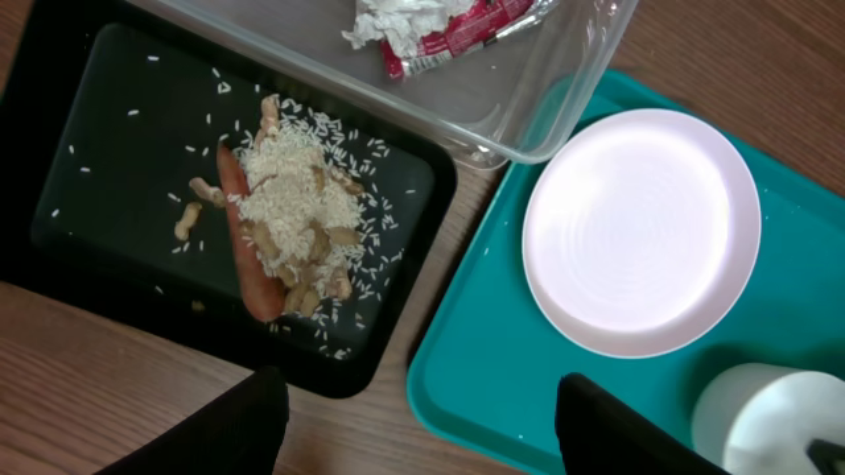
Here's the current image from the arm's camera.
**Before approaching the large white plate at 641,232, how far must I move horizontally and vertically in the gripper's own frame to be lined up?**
17.0 centimetres right / 7.0 centimetres down

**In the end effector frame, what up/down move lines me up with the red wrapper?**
6.9 centimetres up

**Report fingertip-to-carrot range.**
22.5 centimetres

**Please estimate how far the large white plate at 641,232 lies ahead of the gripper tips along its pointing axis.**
23.1 centimetres

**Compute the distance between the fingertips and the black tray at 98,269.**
31.2 centimetres

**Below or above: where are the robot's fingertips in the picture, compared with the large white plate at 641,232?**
below

